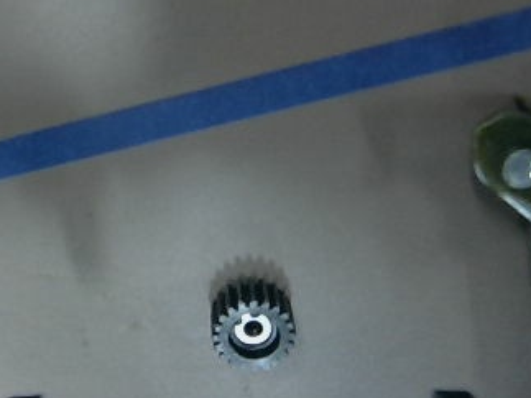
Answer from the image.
Query: Verify: width of the small dark toothed bearing gear > 1cm?
Result: yes
Query: Estimate depth: the small dark toothed bearing gear. I need it in cm.
Result: about 19.6cm
